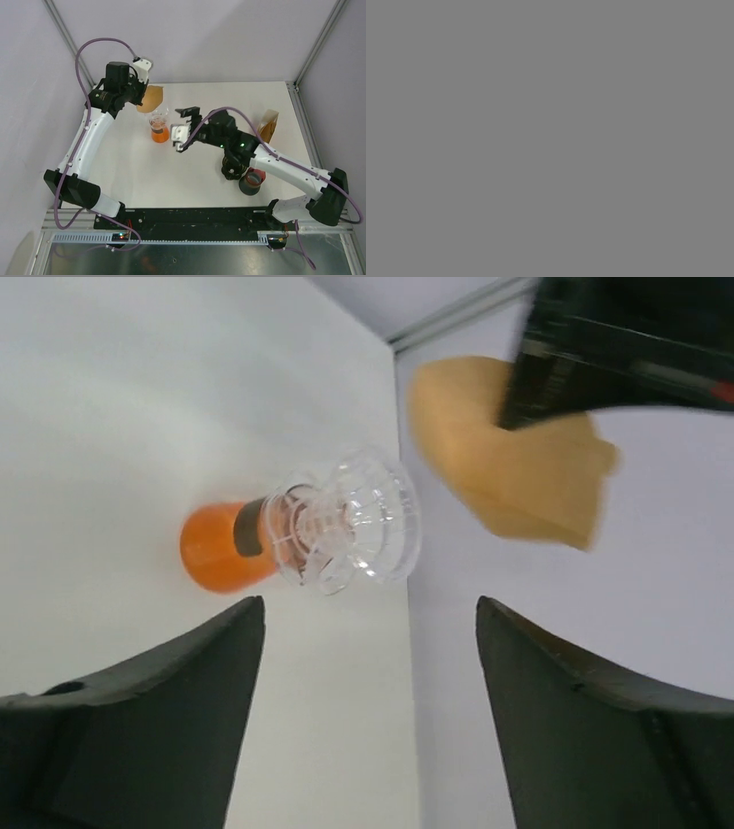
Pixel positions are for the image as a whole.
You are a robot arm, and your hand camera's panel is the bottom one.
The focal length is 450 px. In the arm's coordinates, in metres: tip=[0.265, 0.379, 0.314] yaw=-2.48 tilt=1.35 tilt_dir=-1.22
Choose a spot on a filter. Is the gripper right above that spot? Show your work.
Filter: pixel (505, 462)
Spot straight below the gripper: (42, 653)
Offset right in the picture ≈ 0.102 m
Offset up in the picture ≈ 0.093 m
Picture right, in the arm's axes = (cos(yaw), sin(yaw)) = (cos(-2.48), sin(-2.48)) = (-0.789, -0.614)
Picture up, in the arm's axes = (-sin(yaw), cos(yaw)) = (0.614, -0.789)
Move = offset right * picture right + offset up * picture up = 0.102 * (-0.789, -0.614) + 0.093 * (0.614, -0.789) = (-0.023, -0.136) m
New position = tip + move = (0.265, 0.379) + (-0.023, -0.136) = (0.242, 0.243) m
Length of the move = sqrt((-0.023)^2 + (-0.136)^2) = 0.138 m
Lined up (within 0.02 m)? 0.138 >= 0.02, so no
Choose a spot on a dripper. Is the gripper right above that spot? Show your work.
Dripper: pixel (345, 520)
Spot straight below the gripper: (42, 653)
Offset right in the picture ≈ 0.111 m
Offset up in the picture ≈ 0.090 m
Picture right, in the arm's axes = (cos(yaw), sin(yaw)) = (cos(-2.48), sin(-2.48)) = (-0.789, -0.614)
Picture up, in the arm's axes = (-sin(yaw), cos(yaw)) = (0.614, -0.789)
Move = offset right * picture right + offset up * picture up = 0.111 * (-0.789, -0.614) + 0.090 * (0.614, -0.789) = (-0.032, -0.139) m
New position = tip + move = (0.265, 0.379) + (-0.032, -0.139) = (0.233, 0.240) m
Length of the move = sqrt((-0.032)^2 + (-0.139)^2) = 0.143 m
Lined up (within 0.02 m)? 0.143 >= 0.02, so no
